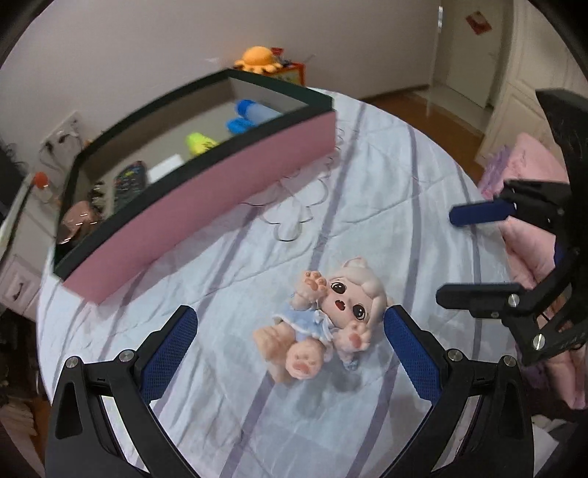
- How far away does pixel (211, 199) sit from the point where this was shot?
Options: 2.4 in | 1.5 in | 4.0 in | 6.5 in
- 6.5 in
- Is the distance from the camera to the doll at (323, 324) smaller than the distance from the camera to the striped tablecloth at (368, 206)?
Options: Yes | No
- Yes
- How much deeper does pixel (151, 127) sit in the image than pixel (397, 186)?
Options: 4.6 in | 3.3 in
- 3.3 in
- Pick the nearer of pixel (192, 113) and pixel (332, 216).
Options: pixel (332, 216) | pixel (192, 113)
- pixel (332, 216)
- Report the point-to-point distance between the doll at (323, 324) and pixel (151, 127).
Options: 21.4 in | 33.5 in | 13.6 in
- 13.6 in
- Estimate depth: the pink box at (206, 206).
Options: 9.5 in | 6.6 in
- 6.6 in
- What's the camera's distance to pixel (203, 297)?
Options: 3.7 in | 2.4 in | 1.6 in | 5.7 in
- 5.7 in
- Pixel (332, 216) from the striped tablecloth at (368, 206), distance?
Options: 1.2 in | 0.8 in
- 1.2 in
